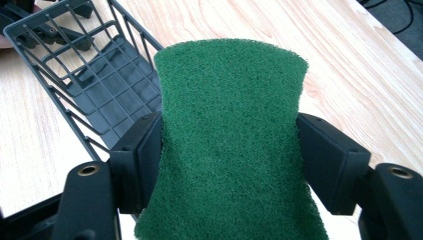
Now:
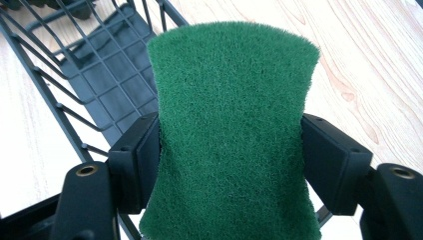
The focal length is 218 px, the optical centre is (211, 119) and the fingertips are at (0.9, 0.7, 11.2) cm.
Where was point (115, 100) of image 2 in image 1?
[111, 110]
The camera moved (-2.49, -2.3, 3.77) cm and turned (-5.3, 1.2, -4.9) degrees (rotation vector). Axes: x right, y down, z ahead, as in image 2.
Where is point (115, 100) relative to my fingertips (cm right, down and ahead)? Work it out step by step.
In image 1: (111, 110)
Lens distortion: small
With the camera's turn undone = (111, 110) rotated by (5.3, -1.2, 4.9) degrees = (106, 81)
Parallax in y = 81 - 100 = -19 px
Pixels from centre = 81 - 119 = -38 px
Depth = (focal length * move down - pixels from centre * move ahead) / parallax = (218 * (-2.3) - (-38) * 3.77) / (-19) = (-501.4 - (-143.26)) / (-19) = -358.14 / (-19) = 18.8 cm
Right of the camera = (x - centre x) * depth / focal length = (115 - 211) * 18.8 / 218 = -8.3 cm
Down from the camera = (y - centre y) * depth / focal length = (100 - 119) * 18.8 / 218 = -1.6 cm
From the fingertips = (right, down, depth) - fingertips = (-8.3, -1.6, 18.8) - (0.9, 0.7, 11.2) = (-9.2, -2.3, 7.6) cm
Would the fingertips close on that exact spot? no
